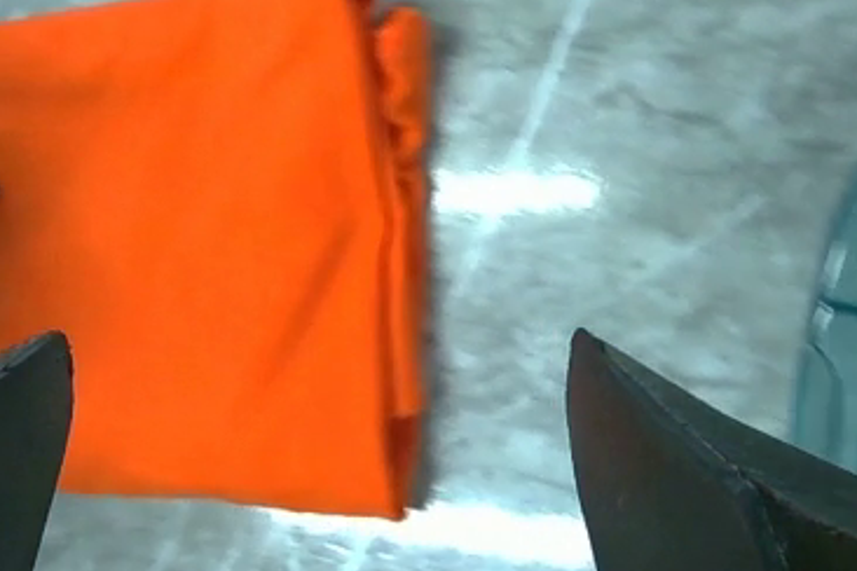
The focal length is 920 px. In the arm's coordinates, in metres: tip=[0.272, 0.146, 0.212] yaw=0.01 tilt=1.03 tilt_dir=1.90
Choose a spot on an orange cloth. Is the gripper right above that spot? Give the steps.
Orange cloth: at (200, 150)
Spot straight below the gripper: (604, 338)
Gap right in the image: about -0.162 m
Gap up in the image: about 0.078 m
Image right, in the arm's axes = (cos(yaw), sin(yaw)) = (cos(0.01), sin(0.01)) = (1.000, 0.010)
Image up, in the arm's axes = (-sin(yaw), cos(yaw)) = (-0.010, 1.000)
Move = gap right * image right + gap up * image up = -0.162 * (1.000, 0.010) + 0.078 * (-0.010, 1.000) = (-0.163, 0.076) m
Target = tip + move = (0.272, 0.146) + (-0.163, 0.076) = (0.109, 0.222) m
Length of the move = sqrt((-0.163)^2 + 0.076^2) = 0.180 m
Lined up (within 0.02 m)? 0.180 >= 0.02, so no
